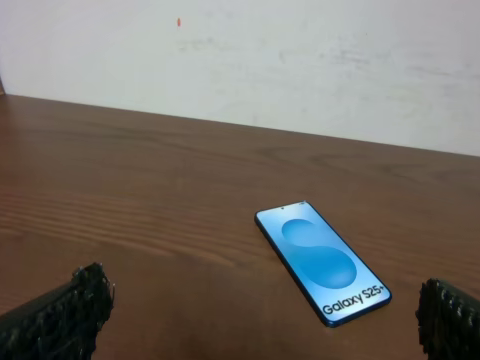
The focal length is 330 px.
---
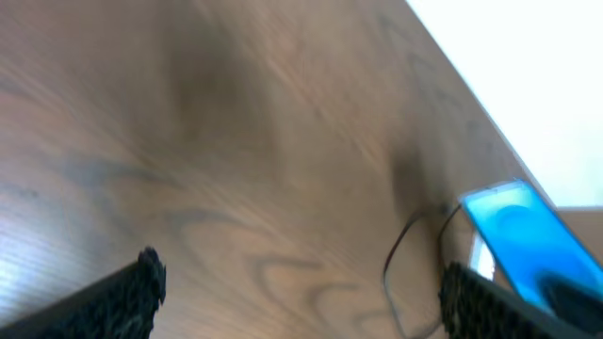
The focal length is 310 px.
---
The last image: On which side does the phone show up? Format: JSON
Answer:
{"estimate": "right"}
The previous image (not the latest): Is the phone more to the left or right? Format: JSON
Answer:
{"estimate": "right"}
